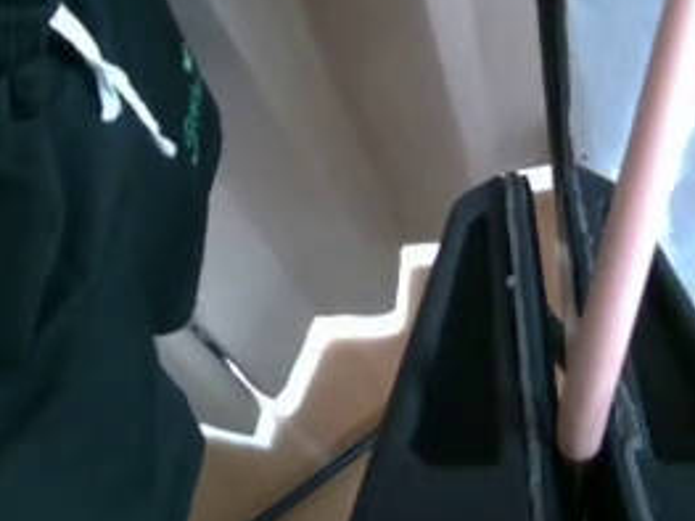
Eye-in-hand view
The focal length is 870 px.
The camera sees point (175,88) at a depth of 0.709 meters.
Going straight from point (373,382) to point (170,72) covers 0.700 meters.
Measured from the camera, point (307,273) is 1.192 meters away.
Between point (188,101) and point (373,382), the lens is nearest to point (188,101).
